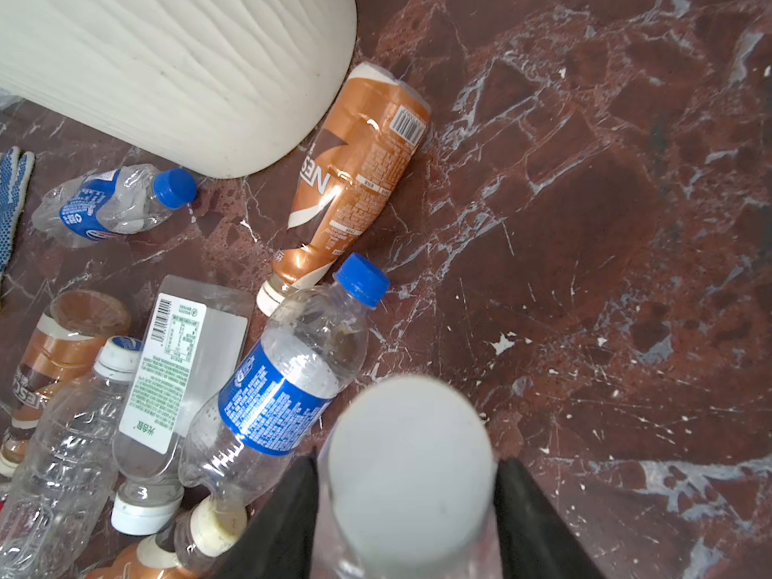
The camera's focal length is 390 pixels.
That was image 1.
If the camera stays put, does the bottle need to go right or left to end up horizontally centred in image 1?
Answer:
right
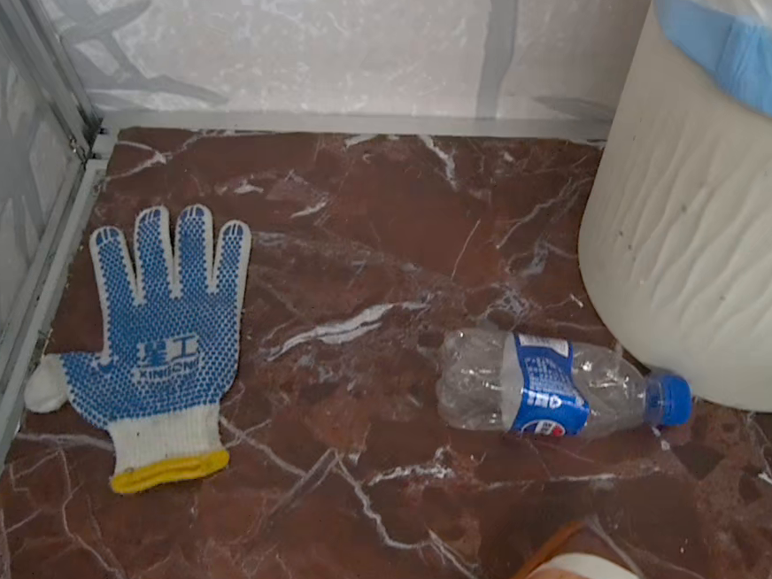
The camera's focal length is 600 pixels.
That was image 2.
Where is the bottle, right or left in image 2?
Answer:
right
